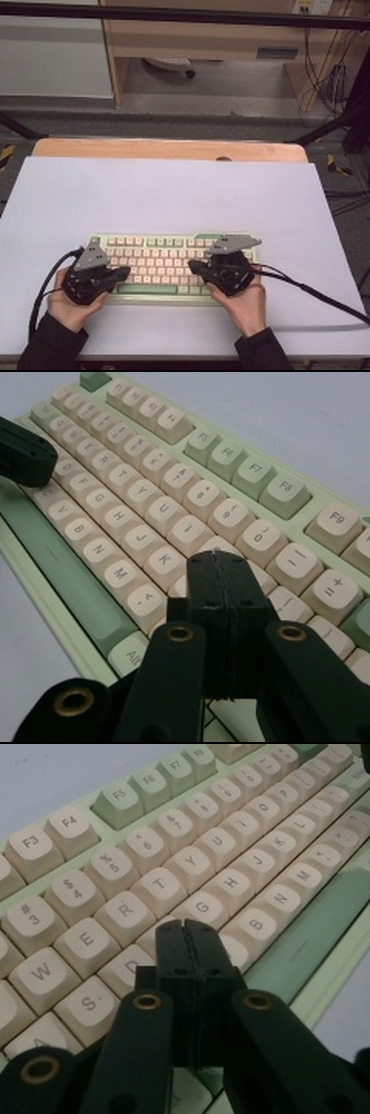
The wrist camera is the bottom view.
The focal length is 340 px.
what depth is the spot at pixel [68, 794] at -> 20.2 centimetres
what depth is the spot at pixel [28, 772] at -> 20.8 centimetres
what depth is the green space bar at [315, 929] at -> 13.8 centimetres
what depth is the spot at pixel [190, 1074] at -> 8.9 centimetres
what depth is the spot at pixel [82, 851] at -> 13.9 centimetres
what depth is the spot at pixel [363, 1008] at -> 15.5 centimetres
